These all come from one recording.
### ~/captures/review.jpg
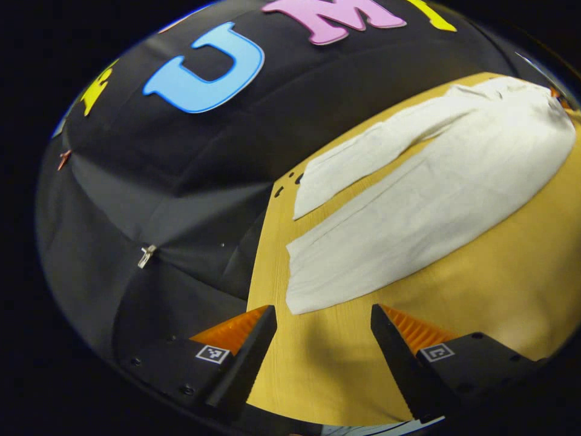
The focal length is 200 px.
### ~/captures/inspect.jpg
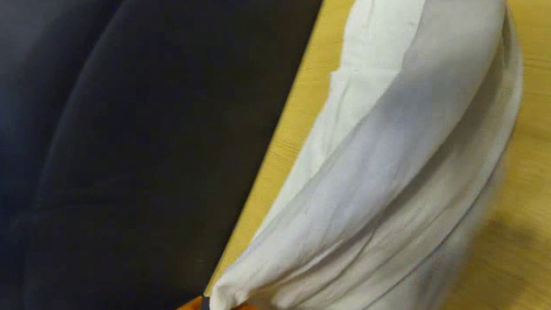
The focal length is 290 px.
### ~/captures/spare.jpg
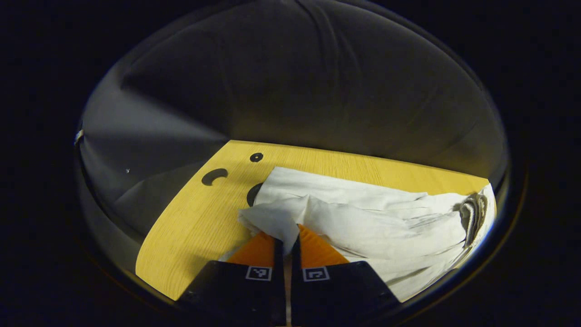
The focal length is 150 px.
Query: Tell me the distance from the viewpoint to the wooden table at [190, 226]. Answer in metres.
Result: 0.132 meters
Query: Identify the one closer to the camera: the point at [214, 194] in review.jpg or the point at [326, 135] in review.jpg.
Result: the point at [326, 135] in review.jpg
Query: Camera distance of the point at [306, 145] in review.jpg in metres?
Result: 0.554 meters
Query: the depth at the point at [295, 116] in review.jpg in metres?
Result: 0.465 meters
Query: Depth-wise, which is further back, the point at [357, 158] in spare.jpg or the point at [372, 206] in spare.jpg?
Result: the point at [357, 158] in spare.jpg
